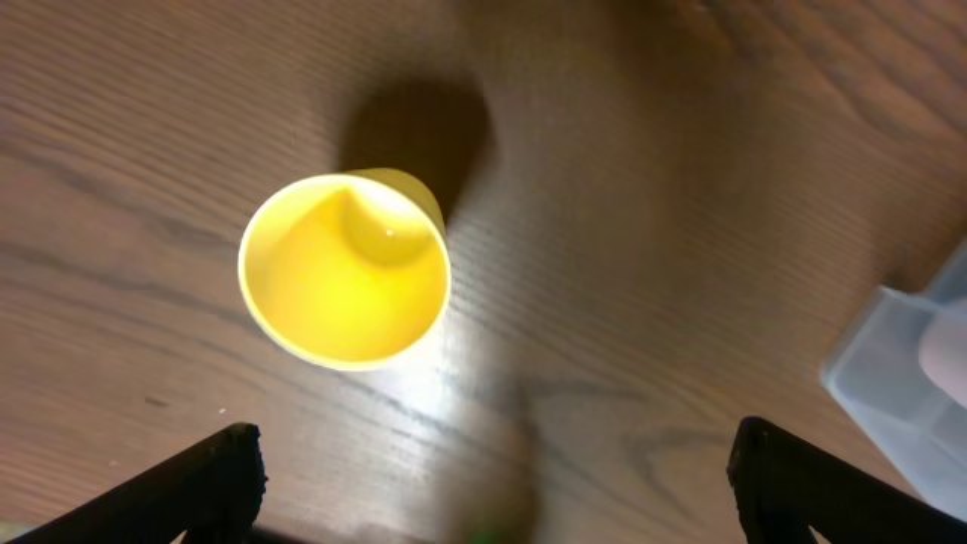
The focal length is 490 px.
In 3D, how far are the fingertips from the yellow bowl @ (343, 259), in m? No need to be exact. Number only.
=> 0.17
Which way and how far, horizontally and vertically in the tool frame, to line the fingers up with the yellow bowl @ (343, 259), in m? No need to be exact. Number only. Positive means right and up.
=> (-0.07, -0.03)
